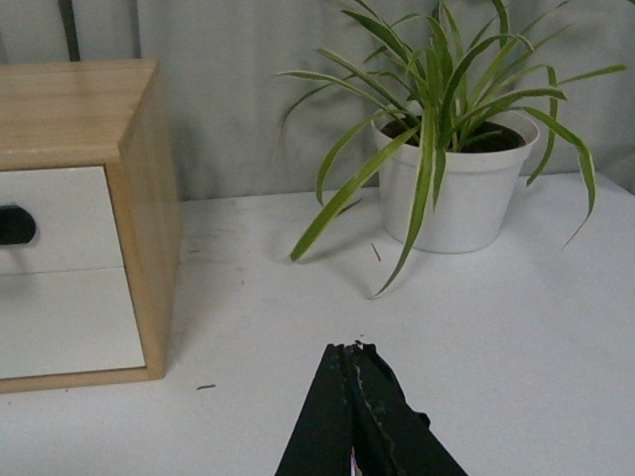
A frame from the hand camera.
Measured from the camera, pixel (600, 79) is 688 mm away.
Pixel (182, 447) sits 384 mm from the camera.
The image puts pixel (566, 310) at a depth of 537 mm.
